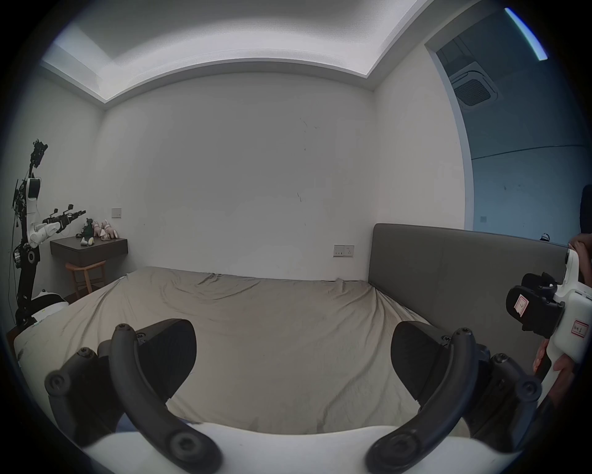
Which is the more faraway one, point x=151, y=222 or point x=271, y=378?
Point x=151, y=222.
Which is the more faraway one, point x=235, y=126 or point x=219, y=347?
Point x=235, y=126.
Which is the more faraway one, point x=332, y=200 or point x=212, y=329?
Point x=332, y=200.
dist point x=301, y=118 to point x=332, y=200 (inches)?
29 inches.
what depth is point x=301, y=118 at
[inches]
49 inches.
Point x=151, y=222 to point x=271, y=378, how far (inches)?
60 inches.
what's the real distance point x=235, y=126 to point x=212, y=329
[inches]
56 inches.
